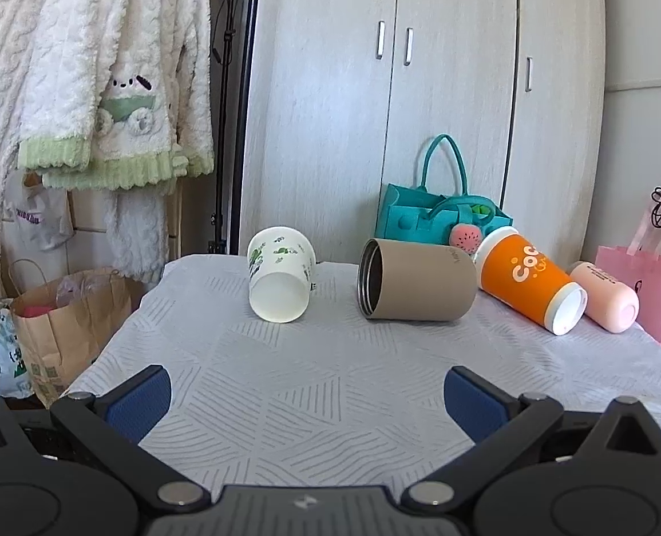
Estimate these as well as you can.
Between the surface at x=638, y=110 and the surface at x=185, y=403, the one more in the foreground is the surface at x=185, y=403.
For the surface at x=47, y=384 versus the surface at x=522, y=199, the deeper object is the surface at x=522, y=199.
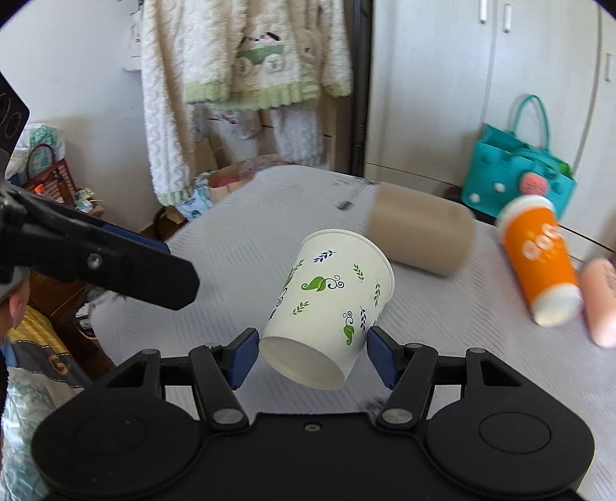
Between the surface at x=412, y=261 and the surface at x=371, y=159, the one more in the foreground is the surface at x=412, y=261.
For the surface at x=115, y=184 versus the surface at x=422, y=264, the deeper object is the surface at x=115, y=184.
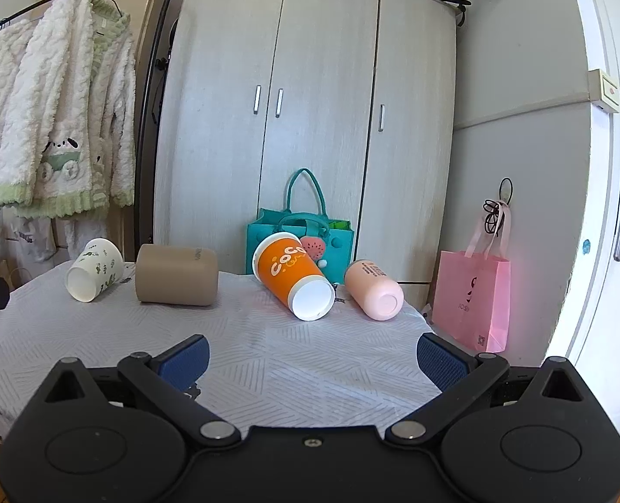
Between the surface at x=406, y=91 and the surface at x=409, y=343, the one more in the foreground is the surface at x=409, y=343.
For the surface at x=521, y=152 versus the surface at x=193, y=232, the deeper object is the surface at x=193, y=232.
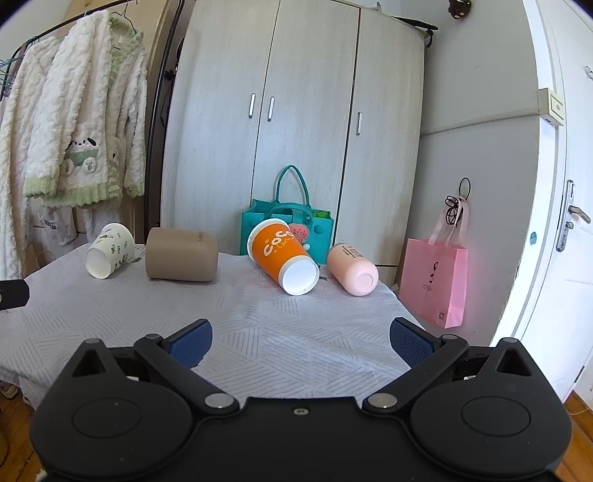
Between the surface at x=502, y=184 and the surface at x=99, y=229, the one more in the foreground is the surface at x=502, y=184.
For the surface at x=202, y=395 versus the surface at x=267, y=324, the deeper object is the surface at x=267, y=324.
